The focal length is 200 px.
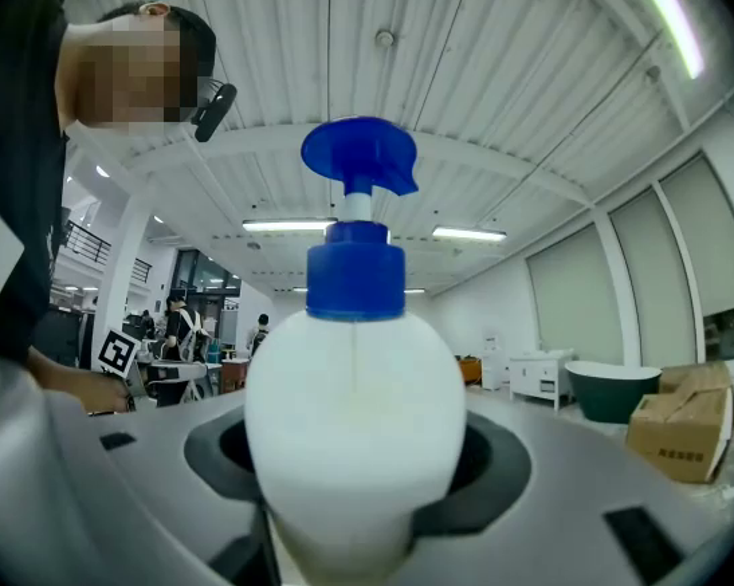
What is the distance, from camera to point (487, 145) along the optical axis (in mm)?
1513

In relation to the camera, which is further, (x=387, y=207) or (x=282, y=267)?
(x=282, y=267)

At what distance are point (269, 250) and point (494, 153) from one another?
3.73 meters

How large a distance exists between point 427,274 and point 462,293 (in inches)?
43.35

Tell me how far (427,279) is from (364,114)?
4768mm

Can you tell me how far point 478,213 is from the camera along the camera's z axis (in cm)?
262.0

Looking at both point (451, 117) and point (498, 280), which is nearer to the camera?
point (451, 117)

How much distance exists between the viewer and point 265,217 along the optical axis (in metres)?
2.52

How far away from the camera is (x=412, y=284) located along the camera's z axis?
5824mm

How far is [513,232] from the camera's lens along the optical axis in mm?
3047

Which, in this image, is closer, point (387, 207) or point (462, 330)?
point (387, 207)

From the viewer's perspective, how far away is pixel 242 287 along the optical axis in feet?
21.75

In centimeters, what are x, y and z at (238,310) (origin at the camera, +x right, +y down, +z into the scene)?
(-462.2, 66.3, 646.9)

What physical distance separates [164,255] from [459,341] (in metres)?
11.95

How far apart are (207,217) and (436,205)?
324.3 centimetres

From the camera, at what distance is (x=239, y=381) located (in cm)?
350.1

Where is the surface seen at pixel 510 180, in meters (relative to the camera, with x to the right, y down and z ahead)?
(1.695, -1.288, 1.916)

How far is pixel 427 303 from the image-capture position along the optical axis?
687.9cm

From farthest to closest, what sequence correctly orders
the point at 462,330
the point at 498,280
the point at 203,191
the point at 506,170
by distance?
1. the point at 462,330
2. the point at 498,280
3. the point at 203,191
4. the point at 506,170

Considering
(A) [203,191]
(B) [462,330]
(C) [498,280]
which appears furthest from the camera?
(B) [462,330]

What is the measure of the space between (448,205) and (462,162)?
969 mm

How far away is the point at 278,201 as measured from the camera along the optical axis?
223.5 cm

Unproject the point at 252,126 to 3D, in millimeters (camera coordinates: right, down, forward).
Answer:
(-933, -1392, 1234)
